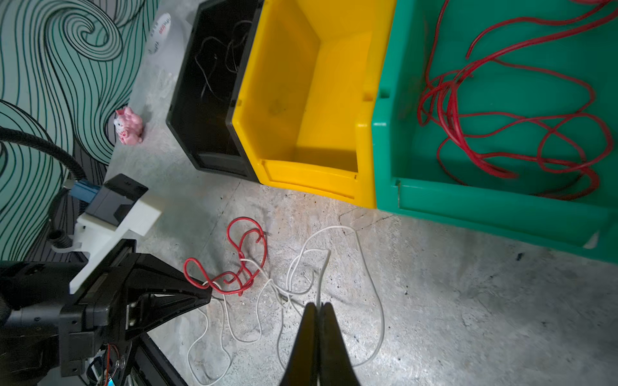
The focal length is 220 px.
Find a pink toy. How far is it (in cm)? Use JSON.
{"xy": [129, 125], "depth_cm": 43.1}
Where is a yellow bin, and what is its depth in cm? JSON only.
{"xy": [303, 111], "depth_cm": 24.2}
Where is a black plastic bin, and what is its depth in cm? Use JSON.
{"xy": [226, 19], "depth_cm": 25.7}
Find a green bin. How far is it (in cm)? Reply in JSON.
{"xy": [565, 228], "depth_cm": 10.5}
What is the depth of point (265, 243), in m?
0.24
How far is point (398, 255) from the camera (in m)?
0.17
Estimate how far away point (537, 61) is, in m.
0.15
